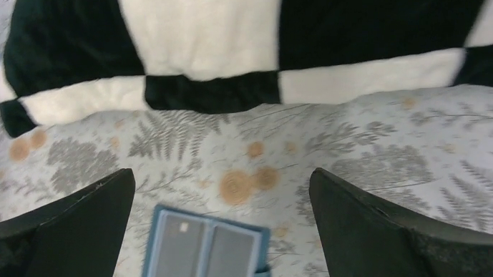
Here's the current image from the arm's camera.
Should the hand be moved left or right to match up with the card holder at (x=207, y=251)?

Relative to the end effector, the card holder at (x=207, y=251) falls on the left.

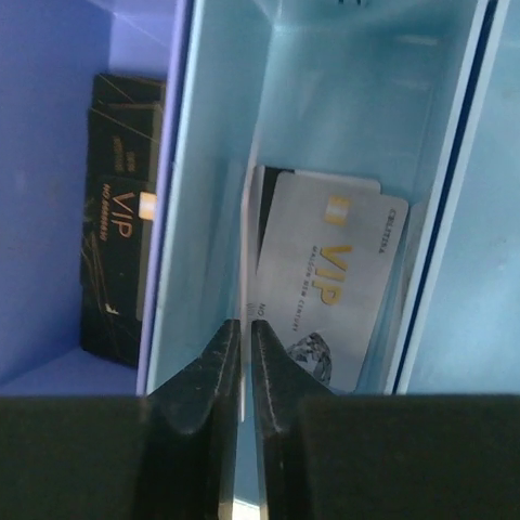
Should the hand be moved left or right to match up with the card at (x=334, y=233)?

Relative to the end effector, the card at (x=334, y=233) falls on the right.

